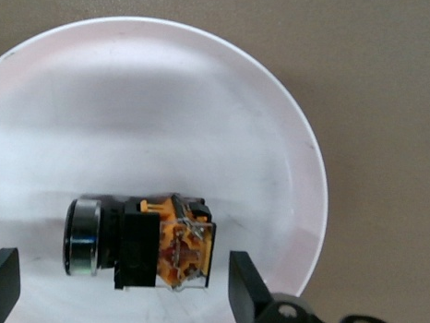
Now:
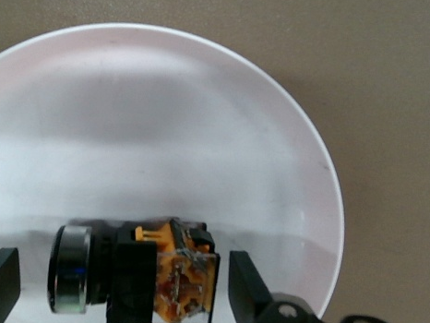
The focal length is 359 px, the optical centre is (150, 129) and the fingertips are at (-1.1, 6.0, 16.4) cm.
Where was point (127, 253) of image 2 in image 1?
[133, 222]
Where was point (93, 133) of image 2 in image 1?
[103, 116]
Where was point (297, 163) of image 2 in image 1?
[287, 144]
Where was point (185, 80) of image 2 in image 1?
[186, 69]
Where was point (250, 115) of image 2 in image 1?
[244, 100]
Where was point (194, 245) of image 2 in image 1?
[193, 216]
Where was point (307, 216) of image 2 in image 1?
[295, 192]
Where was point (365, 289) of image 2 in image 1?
[347, 261]
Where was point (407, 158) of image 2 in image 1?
[386, 140]
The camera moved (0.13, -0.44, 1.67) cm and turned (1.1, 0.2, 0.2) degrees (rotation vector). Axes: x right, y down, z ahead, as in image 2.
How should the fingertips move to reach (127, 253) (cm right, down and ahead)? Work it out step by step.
Match in image 1: (133, 222)
Lens distortion: small
With the camera's turn undone = (133, 222) rotated by (-1.1, -0.2, -0.2) degrees = (132, 229)
Parallax in y = 229 - 253 = -24 px
Pixels from centre = 229 - 129 = 100 px
Depth = (focal length * move down - pixels from centre * move ahead) / parallax = (359 * (-0.44) - 100 * 1.67) / (-24) = (-157.96 - 167) / (-24) = -324.96 / (-24) = 13.5 cm
Right of the camera = (x - centre x) * depth / focal length = (127 - 150) * 13.5 / 359 = -0.9 cm
Down from the camera = (y - centre y) * depth / focal length = (253 - 129) * 13.5 / 359 = 4.7 cm
From the fingertips = (right, down, depth) - fingertips = (-0.9, 4.7, 13.5) - (-1.1, 6.0, 16.4) = (0.2, -1.3, -2.9) cm
Between the fingers? maybe
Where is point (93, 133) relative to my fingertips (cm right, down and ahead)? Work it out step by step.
Match in image 1: (103, 116)
Lens distortion: small
With the camera's turn undone = (103, 116) rotated by (-1.1, -0.2, -0.2) degrees = (102, 123)
Parallax in y = 123 - 133 = -10 px
Pixels from centre = 123 - 129 = -6 px
Depth = (focal length * move down - pixels from centre * move ahead) / parallax = (359 * (-0.44) - (-6) * 1.67) / (-10) = (-157.96 - (-10.02)) / (-10) = -147.94 / (-10) = 14.8 cm
Right of the camera = (x - centre x) * depth / focal length = (93 - 150) * 14.8 / 359 = -2.3 cm
Down from the camera = (y - centre y) * depth / focal length = (133 - 129) * 14.8 / 359 = 0.2 cm
From the fingertips = (right, down, depth) - fingertips = (-2.3, 0.2, 14.8) - (-1.1, 6.0, 16.4) = (-1.2, -5.8, -1.6) cm
Between the fingers? no
